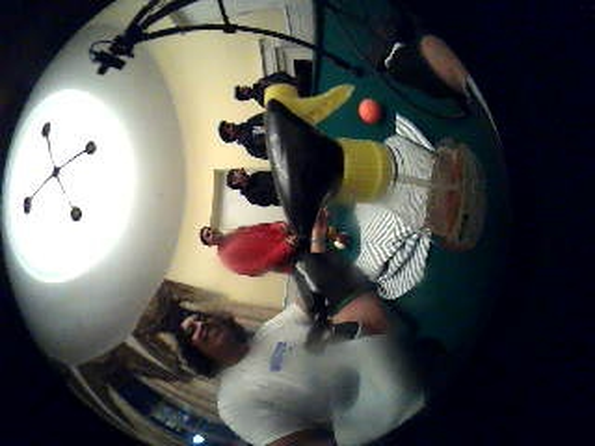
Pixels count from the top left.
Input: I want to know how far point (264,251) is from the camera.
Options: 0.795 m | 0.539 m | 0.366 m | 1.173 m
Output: 1.173 m
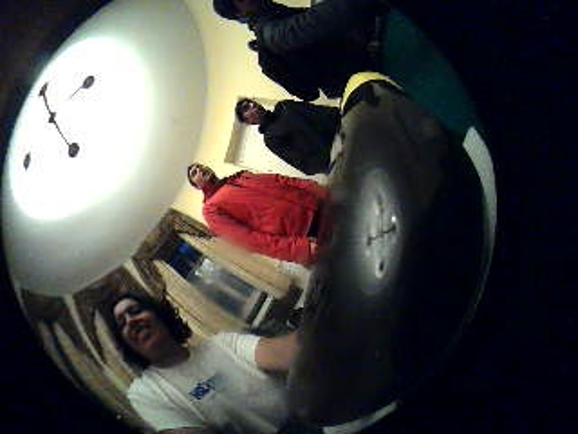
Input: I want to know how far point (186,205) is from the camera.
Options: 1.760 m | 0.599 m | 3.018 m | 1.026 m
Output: 3.018 m
